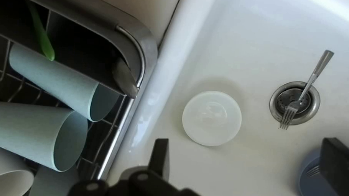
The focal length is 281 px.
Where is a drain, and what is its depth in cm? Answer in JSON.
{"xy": [285, 97], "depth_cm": 65.8}
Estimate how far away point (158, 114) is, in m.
0.49
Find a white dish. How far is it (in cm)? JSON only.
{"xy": [211, 118], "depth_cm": 65.5}
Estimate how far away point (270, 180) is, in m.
0.74
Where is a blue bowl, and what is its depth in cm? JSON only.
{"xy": [316, 191], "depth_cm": 68.8}
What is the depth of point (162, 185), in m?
0.11
